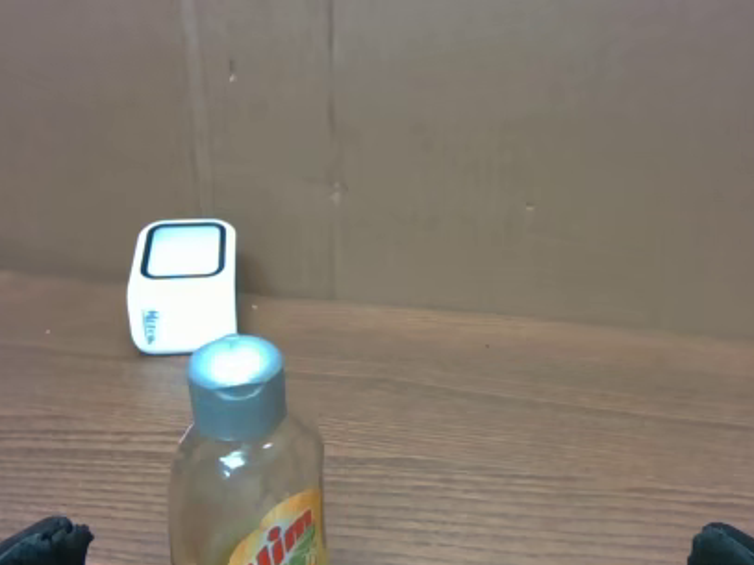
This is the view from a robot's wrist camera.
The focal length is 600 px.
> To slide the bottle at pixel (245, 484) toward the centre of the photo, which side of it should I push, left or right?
left
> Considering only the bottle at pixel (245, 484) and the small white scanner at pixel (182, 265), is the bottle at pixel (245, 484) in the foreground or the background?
the foreground
